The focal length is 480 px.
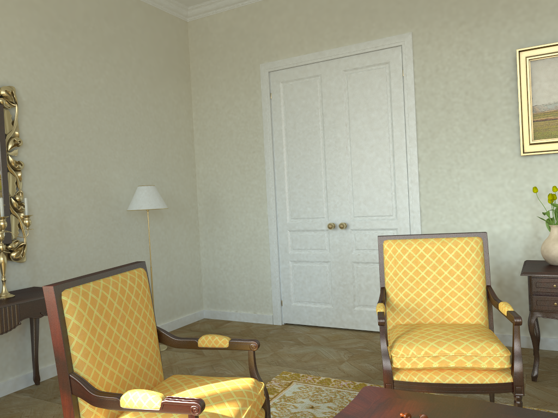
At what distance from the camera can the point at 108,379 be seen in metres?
1.89

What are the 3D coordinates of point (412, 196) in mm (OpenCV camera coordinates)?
(1236, -118, 4464)

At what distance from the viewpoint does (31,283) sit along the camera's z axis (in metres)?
3.84

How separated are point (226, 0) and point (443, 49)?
2.43 m

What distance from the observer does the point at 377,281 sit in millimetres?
4695

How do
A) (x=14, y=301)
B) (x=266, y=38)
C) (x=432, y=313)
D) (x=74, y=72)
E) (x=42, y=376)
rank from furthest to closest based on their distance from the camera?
(x=266, y=38) > (x=74, y=72) > (x=42, y=376) > (x=14, y=301) > (x=432, y=313)

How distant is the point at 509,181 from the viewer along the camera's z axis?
13.4 ft

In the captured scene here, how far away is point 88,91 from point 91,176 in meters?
0.77

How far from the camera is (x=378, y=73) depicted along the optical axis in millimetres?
4605

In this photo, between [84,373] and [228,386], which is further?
[228,386]

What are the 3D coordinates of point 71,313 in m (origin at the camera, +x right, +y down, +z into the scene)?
(-0.76, 0.38, 1.78)

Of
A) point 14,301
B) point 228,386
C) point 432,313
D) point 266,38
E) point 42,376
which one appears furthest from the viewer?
point 266,38

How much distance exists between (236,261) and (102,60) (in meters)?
2.50

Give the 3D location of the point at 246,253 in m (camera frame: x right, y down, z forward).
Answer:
(-0.36, 0.50, 5.40)

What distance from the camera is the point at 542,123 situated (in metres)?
3.94

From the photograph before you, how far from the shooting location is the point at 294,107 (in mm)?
5051

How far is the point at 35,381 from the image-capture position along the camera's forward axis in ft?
12.3

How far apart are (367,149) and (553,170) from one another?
160 centimetres

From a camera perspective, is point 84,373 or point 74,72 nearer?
point 84,373

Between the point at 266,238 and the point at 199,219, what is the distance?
940 millimetres

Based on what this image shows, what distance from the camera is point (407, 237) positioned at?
10.1ft

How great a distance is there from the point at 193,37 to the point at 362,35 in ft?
6.83

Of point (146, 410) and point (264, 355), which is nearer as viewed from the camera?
point (146, 410)
